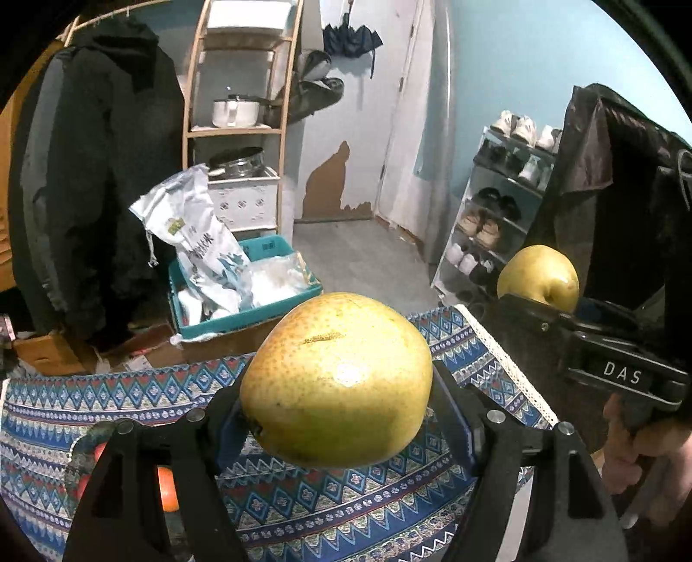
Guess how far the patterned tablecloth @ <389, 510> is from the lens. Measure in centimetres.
about 26.2 centimetres

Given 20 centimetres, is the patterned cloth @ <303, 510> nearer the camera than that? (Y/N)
N

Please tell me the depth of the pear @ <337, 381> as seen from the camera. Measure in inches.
about 2.6 inches

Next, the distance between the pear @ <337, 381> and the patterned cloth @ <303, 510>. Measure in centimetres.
about 31.4 centimetres

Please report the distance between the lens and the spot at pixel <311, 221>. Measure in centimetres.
about 178.1 centimetres

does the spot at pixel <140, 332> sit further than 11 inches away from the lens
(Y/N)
Y

